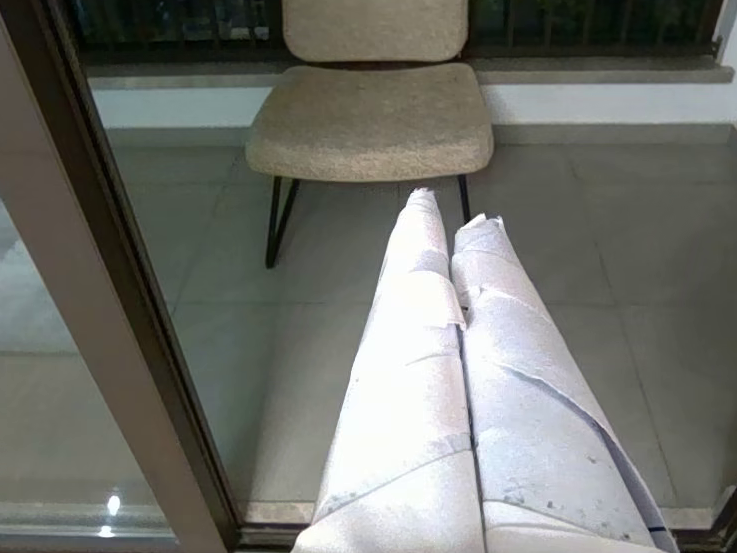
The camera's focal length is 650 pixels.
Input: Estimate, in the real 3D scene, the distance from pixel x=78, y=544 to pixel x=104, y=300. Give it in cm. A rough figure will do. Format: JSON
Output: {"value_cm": 61}
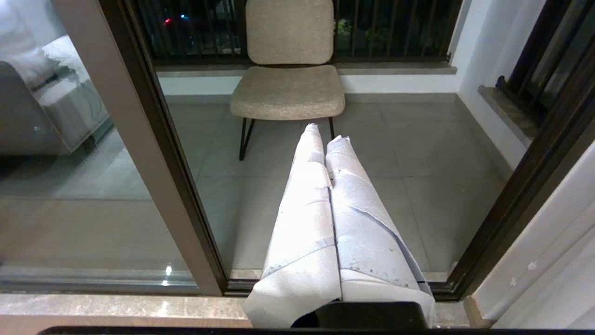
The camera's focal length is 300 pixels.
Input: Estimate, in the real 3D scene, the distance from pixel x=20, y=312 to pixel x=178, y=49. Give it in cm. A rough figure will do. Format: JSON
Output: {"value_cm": 171}
